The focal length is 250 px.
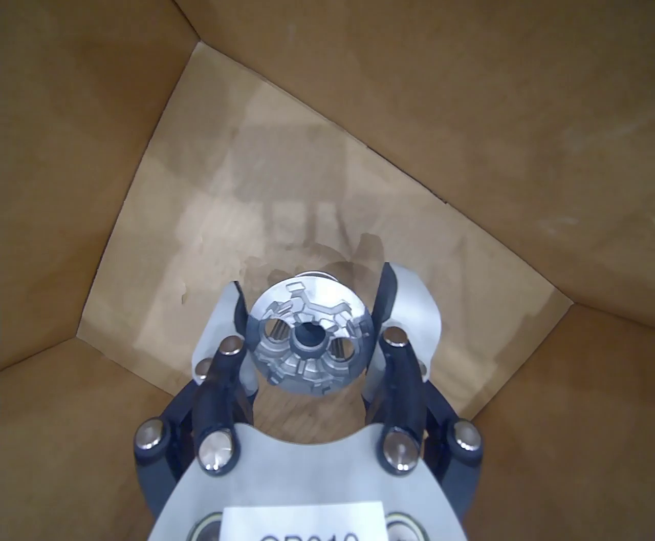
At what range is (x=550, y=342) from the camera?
151mm

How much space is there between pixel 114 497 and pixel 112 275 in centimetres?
13.0

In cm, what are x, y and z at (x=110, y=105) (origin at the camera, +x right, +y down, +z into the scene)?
(-10.9, -8.7, 12.2)

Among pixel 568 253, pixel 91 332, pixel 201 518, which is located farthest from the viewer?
pixel 91 332

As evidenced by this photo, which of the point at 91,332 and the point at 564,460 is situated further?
the point at 91,332

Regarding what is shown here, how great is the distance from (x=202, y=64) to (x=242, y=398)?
0.19 m

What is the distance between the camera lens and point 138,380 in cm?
17.8

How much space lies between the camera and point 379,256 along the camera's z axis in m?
0.16

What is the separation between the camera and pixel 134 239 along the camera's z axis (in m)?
0.17

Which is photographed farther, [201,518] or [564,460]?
[564,460]

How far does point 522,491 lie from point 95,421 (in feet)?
0.78

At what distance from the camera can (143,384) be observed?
176mm

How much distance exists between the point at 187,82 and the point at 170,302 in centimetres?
14.4

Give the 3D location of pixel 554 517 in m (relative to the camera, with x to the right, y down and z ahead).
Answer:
(0.109, 0.113, 0.099)

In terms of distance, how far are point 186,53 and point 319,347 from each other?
0.617ft

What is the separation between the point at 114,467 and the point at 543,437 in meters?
0.23

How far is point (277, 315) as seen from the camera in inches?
4.12

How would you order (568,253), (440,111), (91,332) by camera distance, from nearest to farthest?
(440,111)
(568,253)
(91,332)

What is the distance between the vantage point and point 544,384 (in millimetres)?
140

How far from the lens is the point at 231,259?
0.17 m

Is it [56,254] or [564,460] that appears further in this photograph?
[56,254]

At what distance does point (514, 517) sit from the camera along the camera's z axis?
11.4 centimetres

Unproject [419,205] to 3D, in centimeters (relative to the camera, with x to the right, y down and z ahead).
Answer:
(6.3, -4.0, 15.3)
